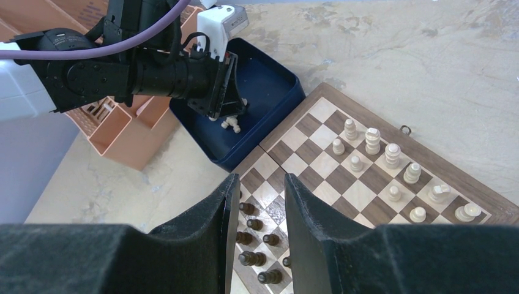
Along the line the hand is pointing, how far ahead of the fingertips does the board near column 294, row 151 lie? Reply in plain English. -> Still 162 millimetres.
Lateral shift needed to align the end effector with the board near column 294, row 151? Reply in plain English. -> It's 46 millimetres to the right.
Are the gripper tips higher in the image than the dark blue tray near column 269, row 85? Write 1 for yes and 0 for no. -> 0.
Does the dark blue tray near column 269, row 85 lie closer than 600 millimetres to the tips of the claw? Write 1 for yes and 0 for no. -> 1
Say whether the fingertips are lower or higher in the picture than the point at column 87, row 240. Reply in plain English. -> In the picture, the fingertips appear higher than the point at column 87, row 240.
